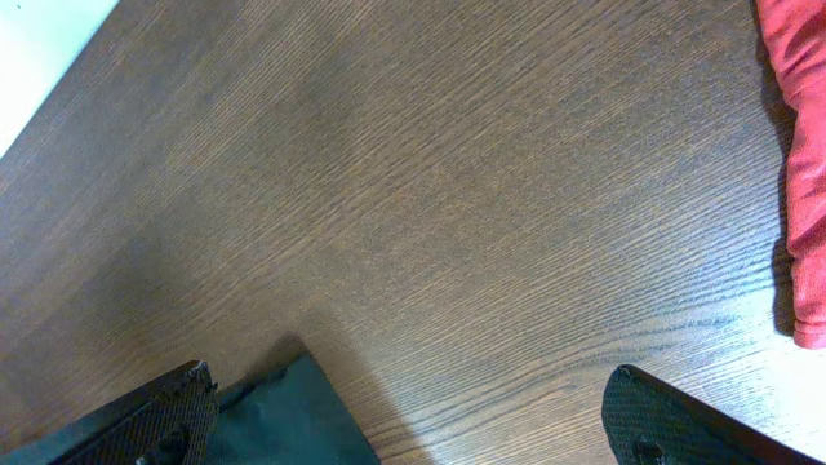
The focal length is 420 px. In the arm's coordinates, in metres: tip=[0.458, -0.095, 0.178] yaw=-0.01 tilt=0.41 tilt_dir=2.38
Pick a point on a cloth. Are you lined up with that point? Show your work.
Cloth: at (790, 57)
Spot straight below the gripper: (498, 243)
Offset right in the picture: about 0.136 m
Offset up in the picture: about 0.101 m
Picture right, in the arm's axes = (cos(yaw), sin(yaw)) = (cos(-0.01), sin(-0.01)) = (1.000, -0.010)
Picture up, in the arm's axes = (-sin(yaw), cos(yaw)) = (0.010, 1.000)
Move = offset right * picture right + offset up * picture up = 0.136 * (1.000, -0.010) + 0.101 * (0.010, 1.000) = (0.137, 0.100) m
Goal = tip + move = (0.458, -0.095) + (0.137, 0.100) = (0.595, 0.005) m
Length of the move = sqrt(0.137^2 + 0.100^2) = 0.170 m
Lined up (within 0.02 m)? 0.170 >= 0.02, so no
